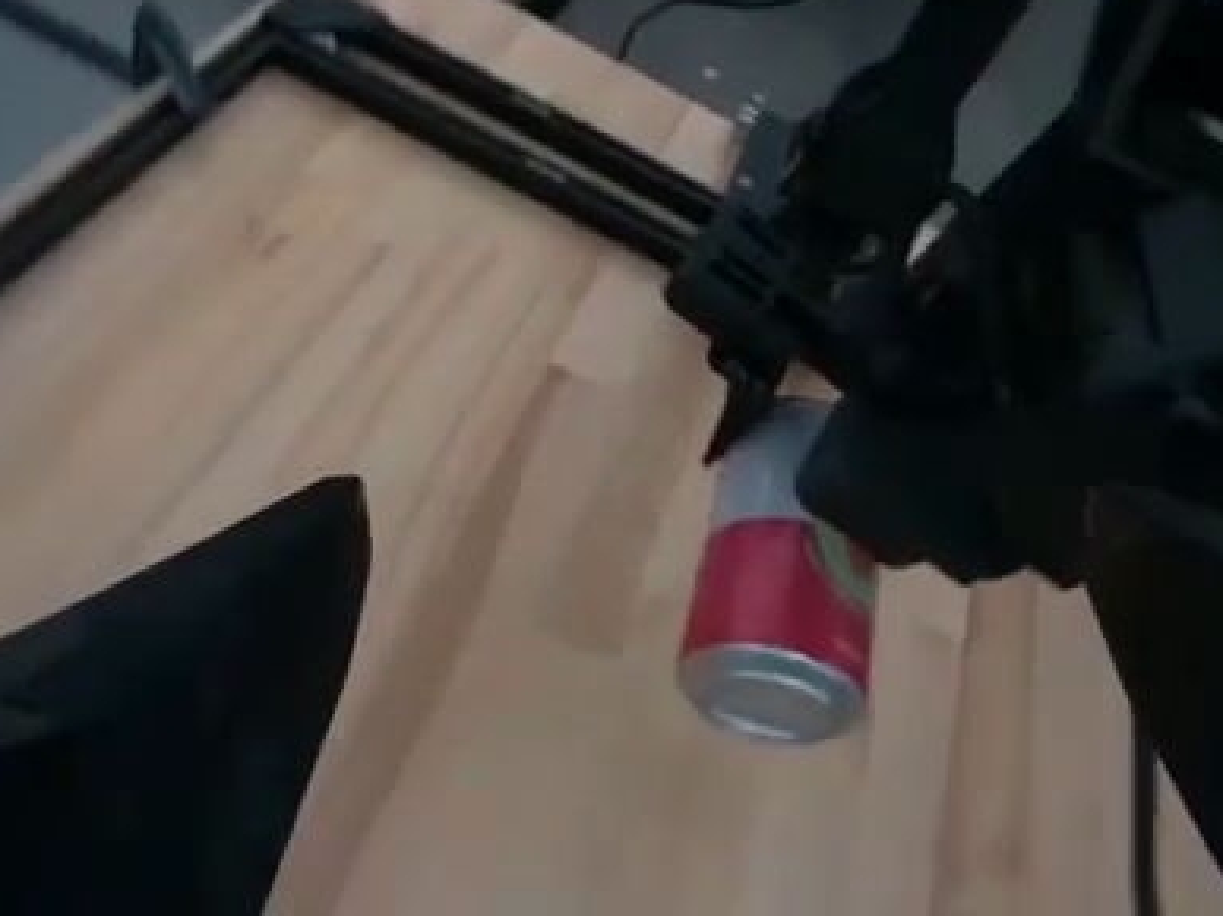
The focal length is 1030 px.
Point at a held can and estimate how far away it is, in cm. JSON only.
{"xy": [775, 614], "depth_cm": 33.6}
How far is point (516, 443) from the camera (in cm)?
54.0
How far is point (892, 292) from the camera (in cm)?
34.3
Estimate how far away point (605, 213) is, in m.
0.658
